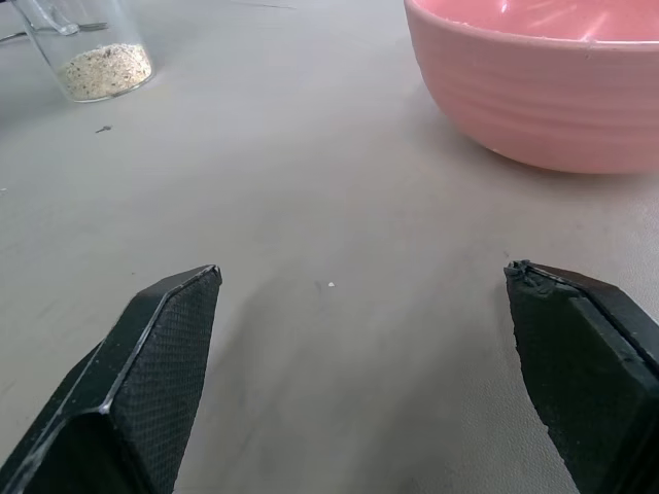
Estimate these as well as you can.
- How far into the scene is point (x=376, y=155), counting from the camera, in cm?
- 17.6 centimeters
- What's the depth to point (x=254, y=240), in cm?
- 14.7 centimeters
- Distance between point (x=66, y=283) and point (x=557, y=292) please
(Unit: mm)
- 151 millimeters
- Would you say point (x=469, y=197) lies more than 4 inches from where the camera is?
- yep
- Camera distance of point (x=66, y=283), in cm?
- 14.3 centimeters
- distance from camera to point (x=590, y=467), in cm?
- 6.6 centimeters
